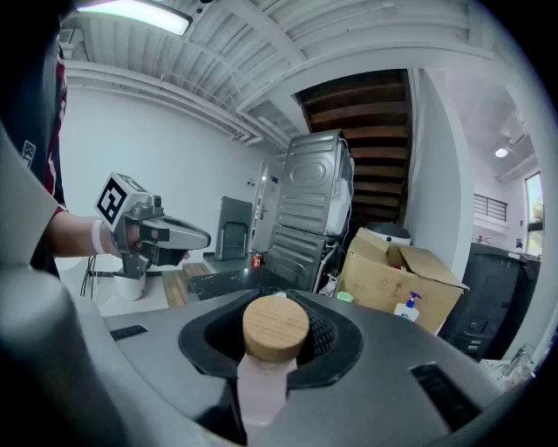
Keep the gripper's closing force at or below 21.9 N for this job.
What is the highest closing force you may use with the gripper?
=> The highest closing force I may use is 21.9 N.
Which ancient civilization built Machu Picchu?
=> The Inca
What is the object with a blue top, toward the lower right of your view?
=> It is a white pump bottle with a blue pump top.
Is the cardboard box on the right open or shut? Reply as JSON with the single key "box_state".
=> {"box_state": "open"}
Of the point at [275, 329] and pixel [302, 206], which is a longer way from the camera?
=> pixel [302, 206]
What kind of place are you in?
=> An indoor room with white walls
